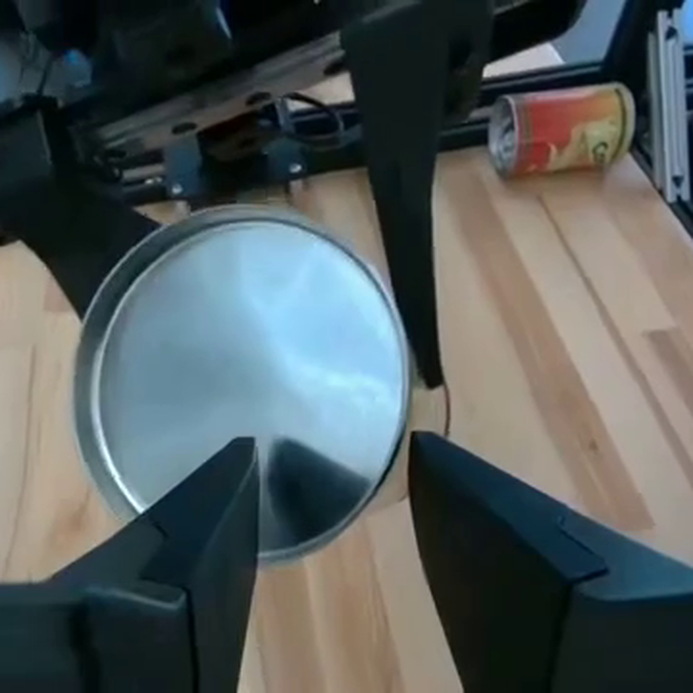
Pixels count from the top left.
**Question:** the orange-printed can how wide
Use centimeters. Round it. Leave out the unit.
**Answer:** 6

**Question:** Estimate how far from the lens the orange-printed can is. Use centimeters. Round it. Leave out the unit.
**Answer:** 52

